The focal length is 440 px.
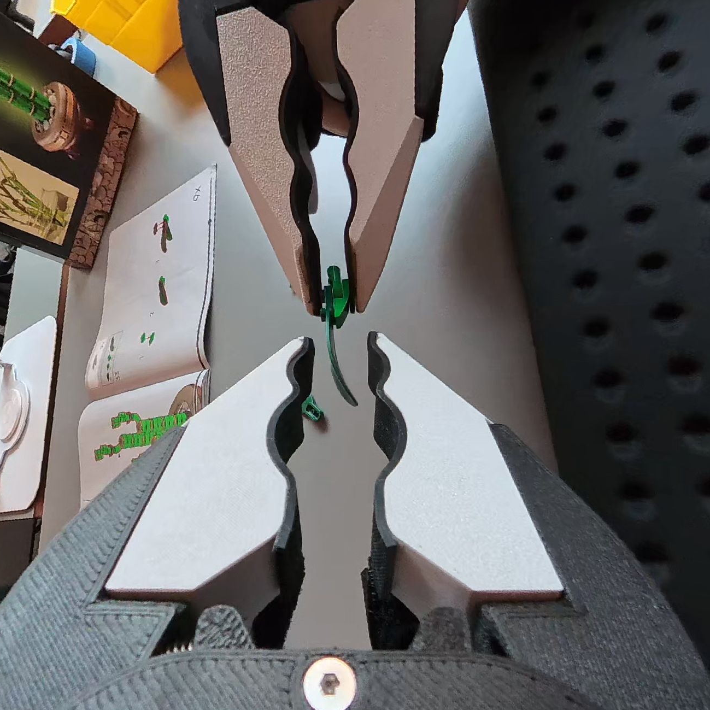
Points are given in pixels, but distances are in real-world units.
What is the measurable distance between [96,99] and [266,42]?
0.45 metres

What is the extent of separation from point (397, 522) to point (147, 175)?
51.1cm

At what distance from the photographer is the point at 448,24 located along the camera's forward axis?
142 mm

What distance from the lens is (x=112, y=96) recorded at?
49.4 cm

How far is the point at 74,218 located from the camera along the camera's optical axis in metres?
0.48

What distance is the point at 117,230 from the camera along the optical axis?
48.4 cm

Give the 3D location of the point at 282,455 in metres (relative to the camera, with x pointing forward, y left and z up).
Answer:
(0.101, 0.017, -0.024)

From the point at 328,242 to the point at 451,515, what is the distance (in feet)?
0.84

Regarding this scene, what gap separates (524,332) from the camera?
21.9cm

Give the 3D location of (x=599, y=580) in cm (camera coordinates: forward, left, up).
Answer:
(6.4, -3.6, -3.4)

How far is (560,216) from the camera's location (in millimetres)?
202

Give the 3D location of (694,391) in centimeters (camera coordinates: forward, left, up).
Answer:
(16.0, -12.1, -1.4)

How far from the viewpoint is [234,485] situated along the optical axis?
79 mm

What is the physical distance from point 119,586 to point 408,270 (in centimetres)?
22.9

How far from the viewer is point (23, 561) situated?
17.28 inches

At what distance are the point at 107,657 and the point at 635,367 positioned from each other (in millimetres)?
185

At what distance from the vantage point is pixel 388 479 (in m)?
0.08
